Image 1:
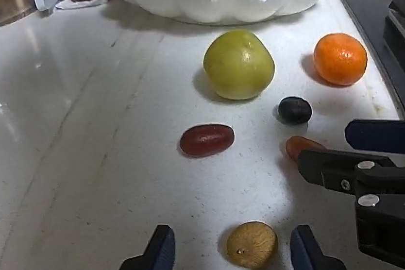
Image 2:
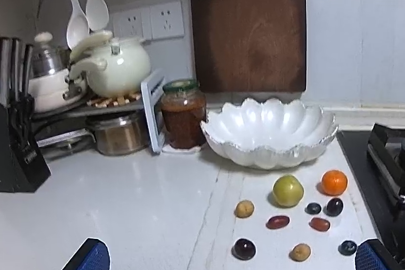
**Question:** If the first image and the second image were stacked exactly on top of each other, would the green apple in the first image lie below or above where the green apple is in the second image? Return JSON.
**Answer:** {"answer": "above"}

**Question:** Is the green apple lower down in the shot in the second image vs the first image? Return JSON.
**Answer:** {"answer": "yes"}

